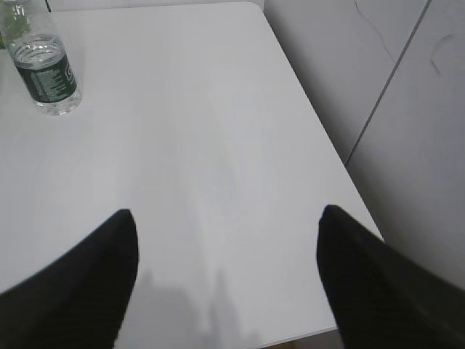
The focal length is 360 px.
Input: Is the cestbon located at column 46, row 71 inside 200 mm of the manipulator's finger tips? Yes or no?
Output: No
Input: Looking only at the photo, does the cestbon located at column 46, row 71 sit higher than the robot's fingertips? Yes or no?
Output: Yes
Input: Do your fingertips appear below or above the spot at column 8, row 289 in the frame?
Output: Above
